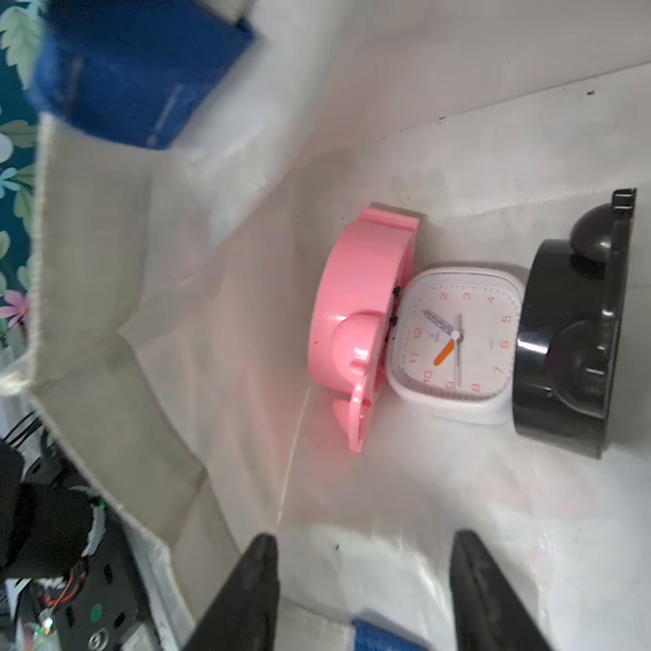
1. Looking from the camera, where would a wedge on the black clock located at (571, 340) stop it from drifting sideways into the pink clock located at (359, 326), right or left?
left
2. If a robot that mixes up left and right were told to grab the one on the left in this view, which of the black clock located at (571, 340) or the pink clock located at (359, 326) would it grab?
the black clock
